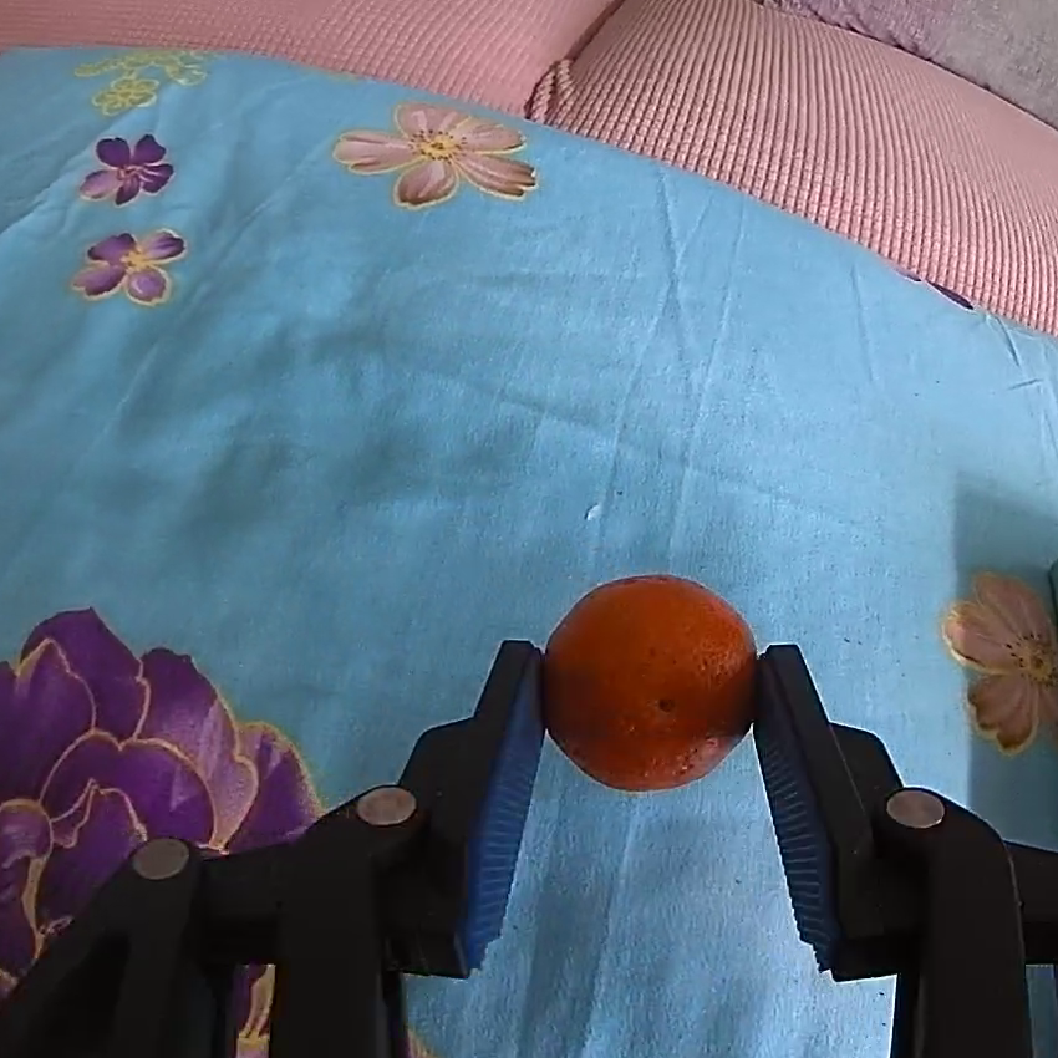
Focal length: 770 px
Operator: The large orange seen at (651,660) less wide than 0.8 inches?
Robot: no
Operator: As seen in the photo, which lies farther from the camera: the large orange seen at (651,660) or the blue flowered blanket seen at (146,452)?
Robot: the blue flowered blanket
